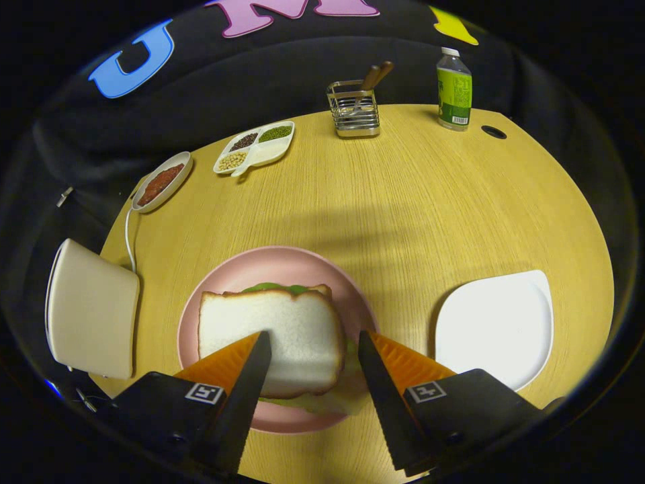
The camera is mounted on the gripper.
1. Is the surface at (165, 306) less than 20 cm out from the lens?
Nope.
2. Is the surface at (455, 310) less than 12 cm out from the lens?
Nope.
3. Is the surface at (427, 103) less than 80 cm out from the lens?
Yep.
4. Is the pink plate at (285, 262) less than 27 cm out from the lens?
Yep.
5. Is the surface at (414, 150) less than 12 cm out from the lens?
Nope.
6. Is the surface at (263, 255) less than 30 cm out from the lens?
Yep.
